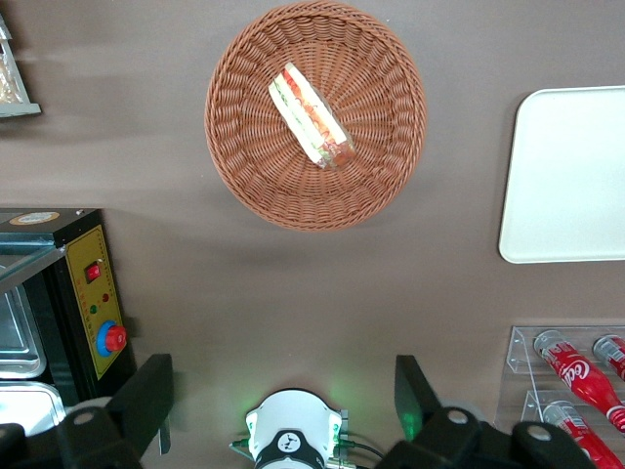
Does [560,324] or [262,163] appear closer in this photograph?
[262,163]

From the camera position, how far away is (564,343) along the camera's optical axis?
2.144 feet

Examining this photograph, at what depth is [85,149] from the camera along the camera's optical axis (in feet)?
1.89

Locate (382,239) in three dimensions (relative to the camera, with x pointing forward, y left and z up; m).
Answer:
(0.618, -0.109, 0.000)

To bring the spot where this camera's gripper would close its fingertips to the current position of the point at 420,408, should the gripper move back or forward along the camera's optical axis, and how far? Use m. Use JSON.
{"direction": "back", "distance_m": 0.051}

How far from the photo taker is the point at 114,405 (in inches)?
4.46

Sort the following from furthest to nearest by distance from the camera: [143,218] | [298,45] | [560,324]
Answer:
[560,324]
[143,218]
[298,45]

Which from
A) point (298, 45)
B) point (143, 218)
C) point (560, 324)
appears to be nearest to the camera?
point (298, 45)

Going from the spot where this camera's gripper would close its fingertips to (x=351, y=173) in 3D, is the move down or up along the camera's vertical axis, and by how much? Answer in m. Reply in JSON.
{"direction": "up", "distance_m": 0.152}

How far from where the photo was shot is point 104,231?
62.0cm

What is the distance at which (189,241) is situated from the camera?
0.62m

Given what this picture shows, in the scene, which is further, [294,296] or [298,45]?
[294,296]

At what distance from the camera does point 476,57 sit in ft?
1.70

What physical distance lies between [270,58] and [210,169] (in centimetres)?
18.5

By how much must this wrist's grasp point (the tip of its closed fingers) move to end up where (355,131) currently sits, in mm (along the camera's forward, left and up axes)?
(381, -71, 208)

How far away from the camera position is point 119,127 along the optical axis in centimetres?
56.2

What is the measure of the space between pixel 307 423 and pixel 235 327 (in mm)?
210

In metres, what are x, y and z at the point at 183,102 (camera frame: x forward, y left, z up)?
(0.548, 0.192, 0.200)

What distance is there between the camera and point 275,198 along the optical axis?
22.48 inches

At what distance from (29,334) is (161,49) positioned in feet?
1.46

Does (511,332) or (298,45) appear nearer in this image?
(298,45)

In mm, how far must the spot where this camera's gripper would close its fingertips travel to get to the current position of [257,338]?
550

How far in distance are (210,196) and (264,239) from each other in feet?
0.36

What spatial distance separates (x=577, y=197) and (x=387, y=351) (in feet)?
1.31

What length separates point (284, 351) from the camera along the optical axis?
2.292ft

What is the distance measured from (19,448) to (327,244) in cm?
53.5

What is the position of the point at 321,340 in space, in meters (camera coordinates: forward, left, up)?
(0.689, -0.012, -0.183)
